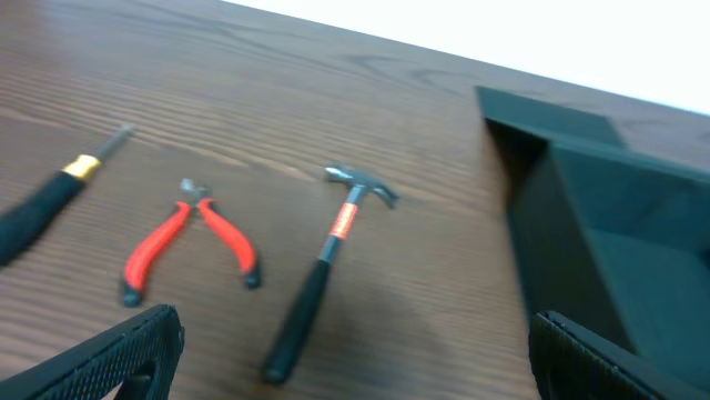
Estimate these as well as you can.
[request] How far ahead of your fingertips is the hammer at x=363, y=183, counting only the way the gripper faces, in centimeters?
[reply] 21.8
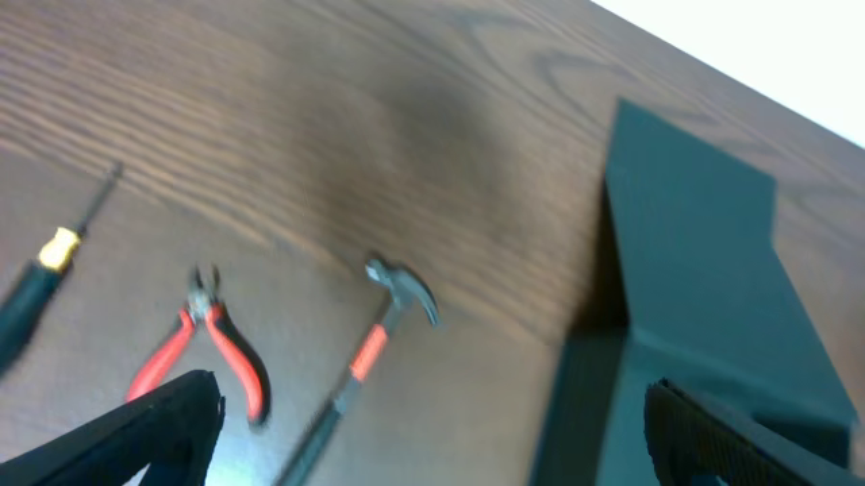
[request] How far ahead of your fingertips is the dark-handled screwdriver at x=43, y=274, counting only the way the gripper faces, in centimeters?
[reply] 15.3
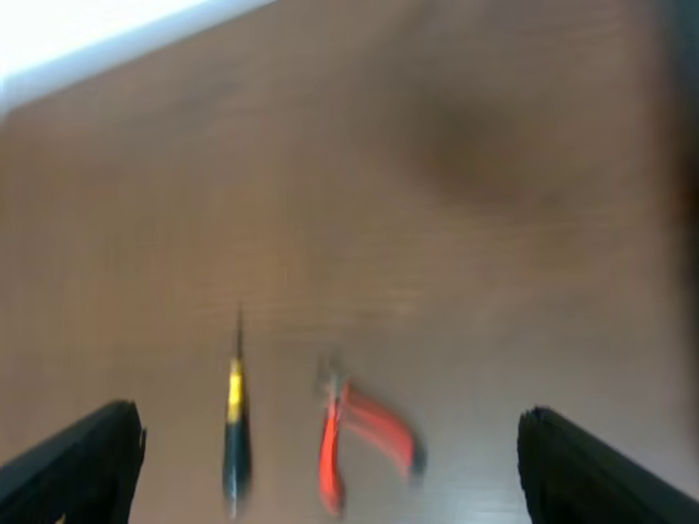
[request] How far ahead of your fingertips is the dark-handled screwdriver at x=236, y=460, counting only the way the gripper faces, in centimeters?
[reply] 21.3
